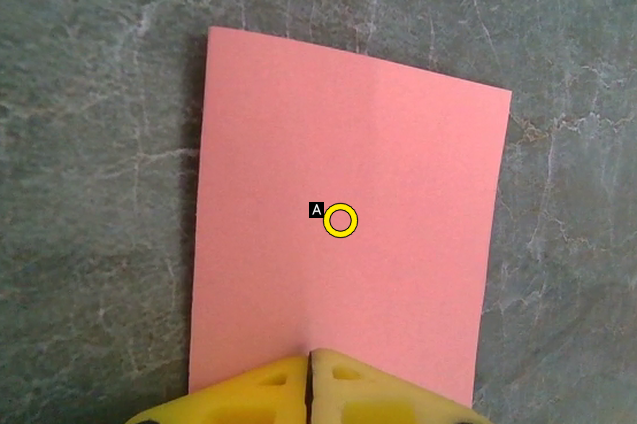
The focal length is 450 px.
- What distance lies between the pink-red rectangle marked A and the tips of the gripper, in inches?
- about 1.3 inches
